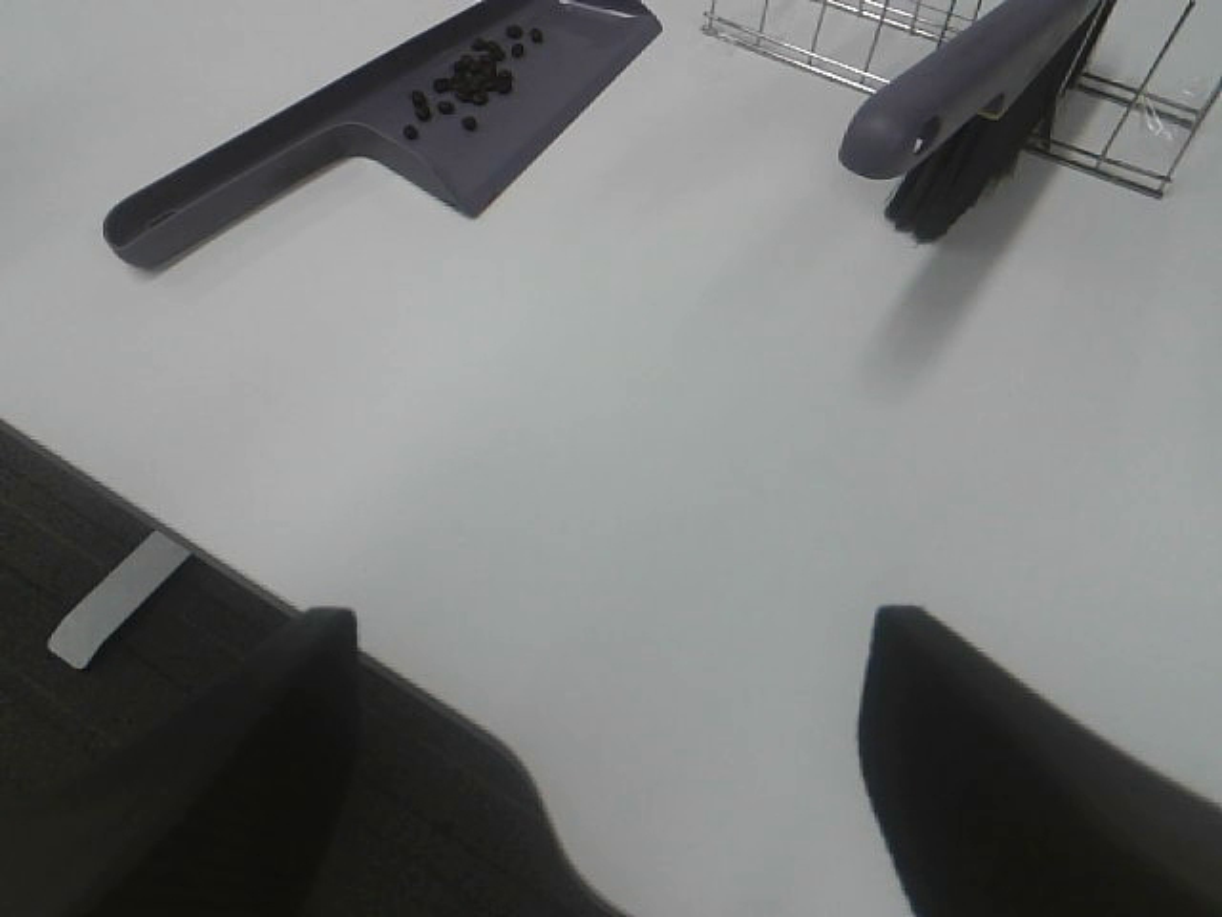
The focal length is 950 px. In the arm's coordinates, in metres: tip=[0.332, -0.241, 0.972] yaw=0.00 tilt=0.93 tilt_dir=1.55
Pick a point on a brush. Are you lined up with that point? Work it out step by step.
Brush: pixel (951, 125)
Where the gripper would land if lowered straight down: (578, 901)
Error right in the picture ≈ 0.143 m
Error up in the picture ≈ 0.263 m
Picture right, in the arm's axes = (cos(yaw), sin(yaw)) = (cos(0.00), sin(0.00)) = (1.000, 0.000)
Picture up, in the arm's axes = (-sin(yaw), cos(yaw)) = (0.000, 1.000)
Move = error right × picture right + error up × picture up = 0.143 × (1.000, 0.000) + 0.263 × (0.000, 1.000) = (0.143, 0.263) m
Target = tip + move = (0.332, -0.241) + (0.143, 0.263) = (0.475, 0.022) m
Distance to move = √(0.143² + 0.263²) = 0.299 m
Lined up (within 0.02 m)? 0.299 ≥ 0.02, so no
